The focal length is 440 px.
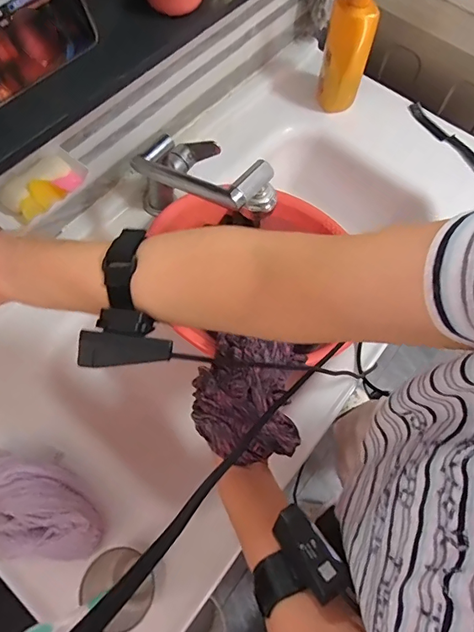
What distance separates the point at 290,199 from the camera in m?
0.818

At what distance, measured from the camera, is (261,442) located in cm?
48.3

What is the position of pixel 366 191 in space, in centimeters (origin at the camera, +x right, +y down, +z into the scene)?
(26.2, -25.4, 87.1)

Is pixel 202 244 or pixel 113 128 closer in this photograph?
pixel 202 244

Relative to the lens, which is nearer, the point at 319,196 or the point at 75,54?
the point at 75,54

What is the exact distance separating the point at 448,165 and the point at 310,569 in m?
0.744

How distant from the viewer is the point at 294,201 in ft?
2.680

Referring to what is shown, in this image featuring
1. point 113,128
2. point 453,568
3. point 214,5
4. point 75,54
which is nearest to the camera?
point 453,568

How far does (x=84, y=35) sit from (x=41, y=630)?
58.8 cm

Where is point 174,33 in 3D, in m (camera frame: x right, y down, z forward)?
(-0.080, -0.360, 0.542)

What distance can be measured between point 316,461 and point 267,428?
980 millimetres

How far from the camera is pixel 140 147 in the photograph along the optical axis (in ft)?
2.460

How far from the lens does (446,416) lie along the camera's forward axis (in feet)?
1.008

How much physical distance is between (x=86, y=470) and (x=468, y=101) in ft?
3.092

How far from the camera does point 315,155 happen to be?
0.871 metres

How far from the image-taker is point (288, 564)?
0.402m

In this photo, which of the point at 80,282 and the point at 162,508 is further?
the point at 162,508

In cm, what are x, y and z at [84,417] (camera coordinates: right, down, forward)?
(-21.1, 13.8, 63.0)

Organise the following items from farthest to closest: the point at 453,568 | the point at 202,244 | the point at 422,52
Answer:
the point at 422,52, the point at 202,244, the point at 453,568

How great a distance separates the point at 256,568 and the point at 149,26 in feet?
2.001

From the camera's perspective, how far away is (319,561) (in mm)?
373

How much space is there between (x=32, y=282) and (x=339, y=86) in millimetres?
697

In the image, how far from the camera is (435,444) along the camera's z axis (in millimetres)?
288
